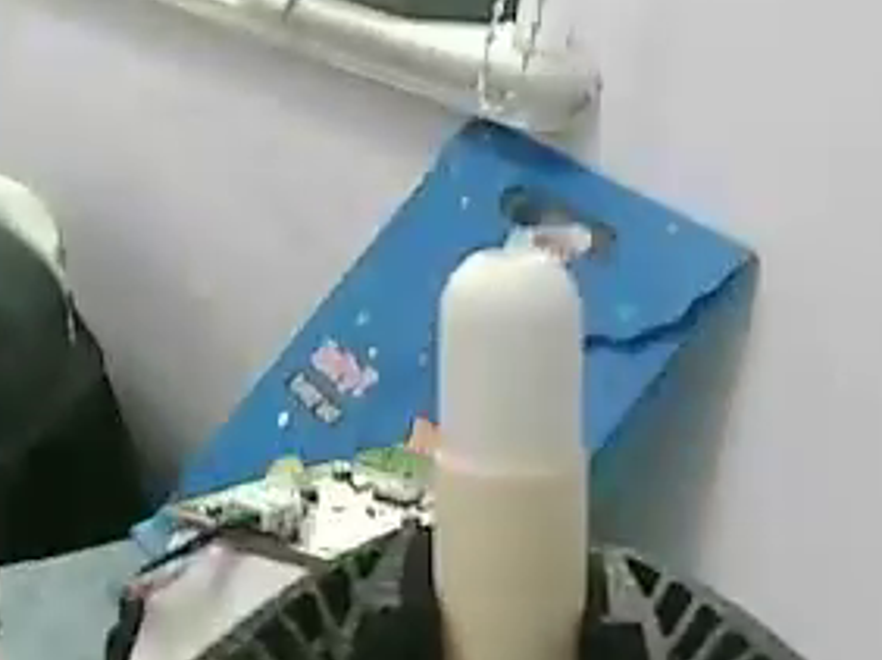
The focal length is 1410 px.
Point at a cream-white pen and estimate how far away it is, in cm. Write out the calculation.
Pixel: (511, 330)
Edge pixels: (444, 648), (572, 647)
Size in the image = √((572 - 444)² + (648 - 647)²) = 128 px
Real size ≈ 1.1 cm
Distance = focal length × real size / size in the image = 1410 × 1.1 / 128 = 12.1 cm
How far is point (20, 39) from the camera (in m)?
0.98
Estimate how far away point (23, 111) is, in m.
0.99
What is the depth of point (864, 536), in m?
0.55
